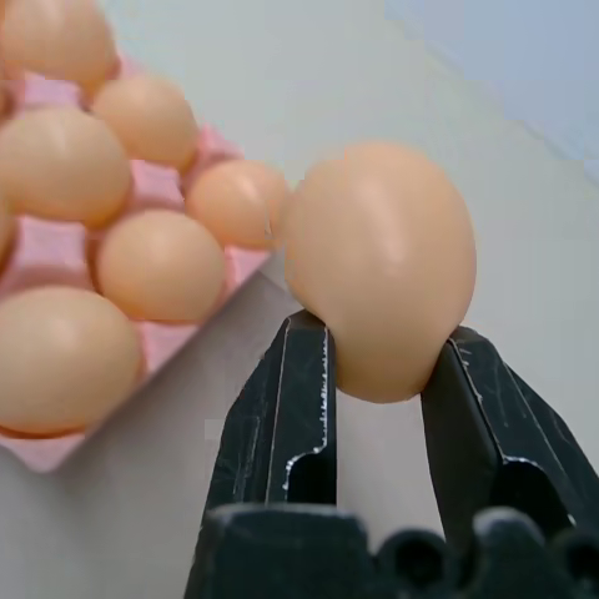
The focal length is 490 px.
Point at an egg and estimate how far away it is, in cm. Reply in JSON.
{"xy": [382, 261], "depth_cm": 8.3}
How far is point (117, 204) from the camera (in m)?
0.159
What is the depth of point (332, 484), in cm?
6.4
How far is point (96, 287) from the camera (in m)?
0.151
